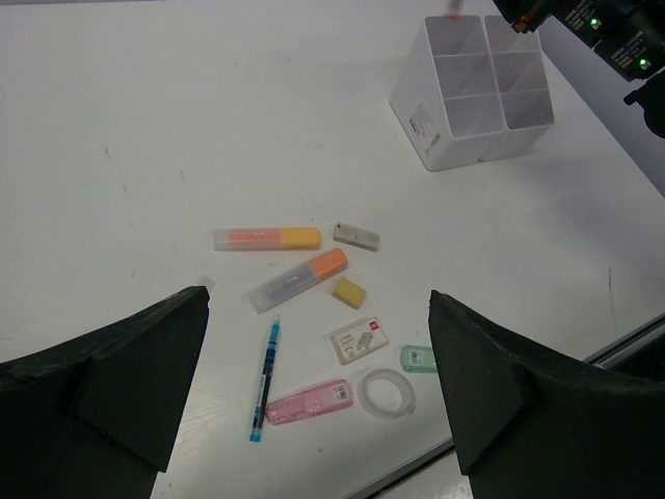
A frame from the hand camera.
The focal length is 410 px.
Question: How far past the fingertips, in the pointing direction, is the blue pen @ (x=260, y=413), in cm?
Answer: 4.3 centimetres

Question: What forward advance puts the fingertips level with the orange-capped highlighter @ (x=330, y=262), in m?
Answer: 0.199 metres

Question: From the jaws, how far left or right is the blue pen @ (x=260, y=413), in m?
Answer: Left 0.062 metres

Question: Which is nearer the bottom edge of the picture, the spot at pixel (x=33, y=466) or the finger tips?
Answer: The spot at pixel (x=33, y=466)

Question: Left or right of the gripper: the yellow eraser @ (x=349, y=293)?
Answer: Right

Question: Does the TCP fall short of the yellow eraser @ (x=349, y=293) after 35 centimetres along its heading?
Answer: No

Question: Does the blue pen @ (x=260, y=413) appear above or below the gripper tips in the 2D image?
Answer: Below

